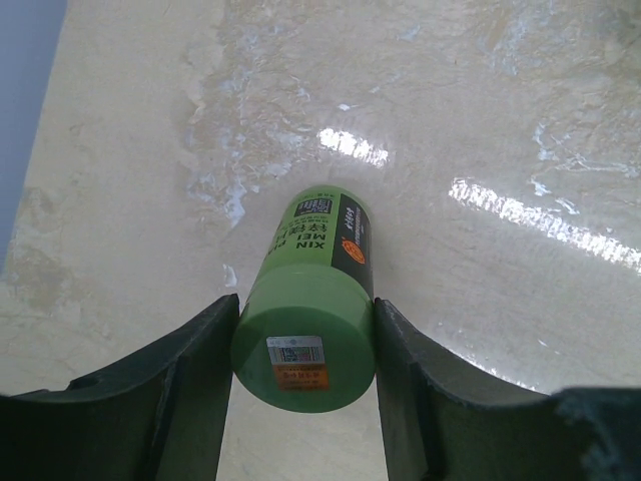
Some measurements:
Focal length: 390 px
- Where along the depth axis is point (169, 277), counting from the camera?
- approximately 0.255 meters
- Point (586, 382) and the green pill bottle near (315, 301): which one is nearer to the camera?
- the green pill bottle near (315, 301)
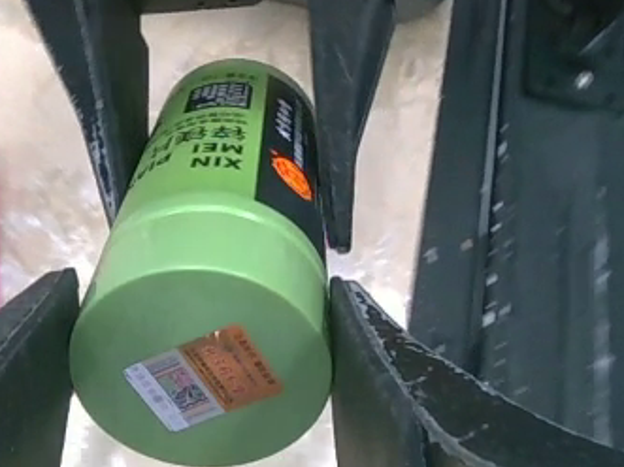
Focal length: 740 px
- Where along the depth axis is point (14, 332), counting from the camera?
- approximately 0.108 meters
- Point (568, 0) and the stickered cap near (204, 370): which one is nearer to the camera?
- the stickered cap near (204, 370)
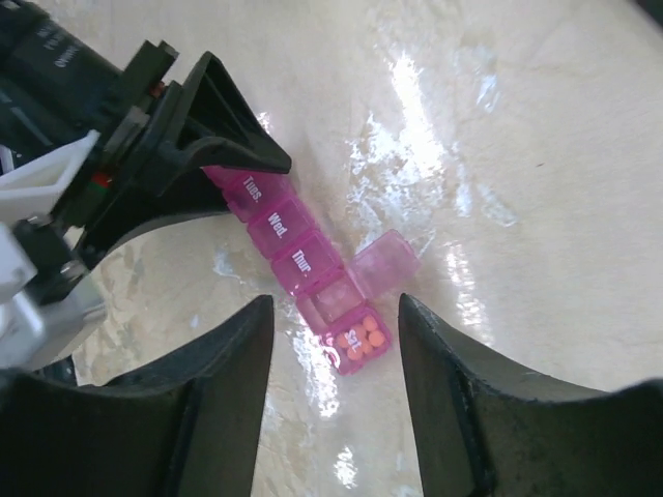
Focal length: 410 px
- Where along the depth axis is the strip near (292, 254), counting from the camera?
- approximately 0.257 meters
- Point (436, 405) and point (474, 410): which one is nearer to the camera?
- point (474, 410)
